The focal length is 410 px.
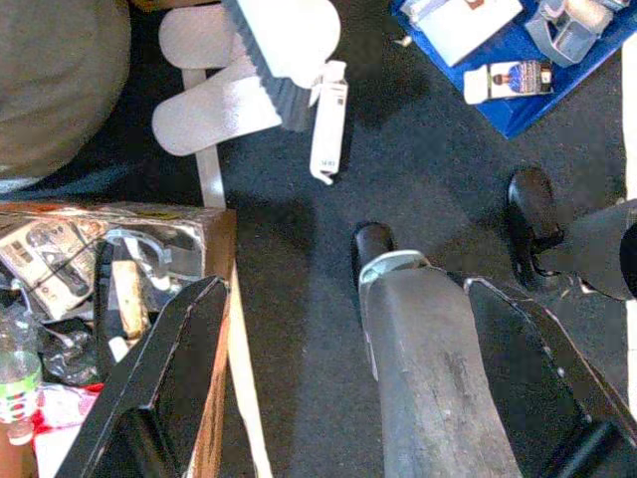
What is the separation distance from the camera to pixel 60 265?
0.545 meters

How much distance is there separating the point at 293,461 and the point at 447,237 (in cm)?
46.1

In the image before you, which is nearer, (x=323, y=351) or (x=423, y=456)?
(x=423, y=456)

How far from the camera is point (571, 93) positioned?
23.97 inches

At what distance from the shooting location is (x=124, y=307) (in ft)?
1.779

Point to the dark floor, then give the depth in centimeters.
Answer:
[427, 170], 62.5 centimeters

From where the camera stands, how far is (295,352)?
665mm

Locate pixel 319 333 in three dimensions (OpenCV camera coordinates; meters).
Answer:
(-0.003, 0.159, 0.659)

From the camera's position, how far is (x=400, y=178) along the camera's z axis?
62.8 cm

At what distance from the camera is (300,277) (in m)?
0.650

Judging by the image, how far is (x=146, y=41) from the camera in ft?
1.948

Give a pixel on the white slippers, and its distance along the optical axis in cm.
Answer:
(214, 94), 59.8 cm

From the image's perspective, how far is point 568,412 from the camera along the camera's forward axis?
0.068 m

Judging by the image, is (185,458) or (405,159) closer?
(185,458)

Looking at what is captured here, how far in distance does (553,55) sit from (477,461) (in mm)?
633

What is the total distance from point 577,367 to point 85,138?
0.613m

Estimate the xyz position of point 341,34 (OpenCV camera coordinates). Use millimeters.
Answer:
(29, -295, 595)

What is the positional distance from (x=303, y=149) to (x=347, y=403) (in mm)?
420
